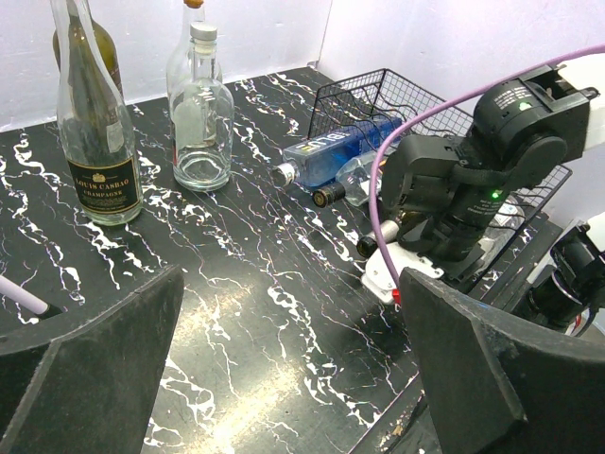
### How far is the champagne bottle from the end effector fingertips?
375 mm

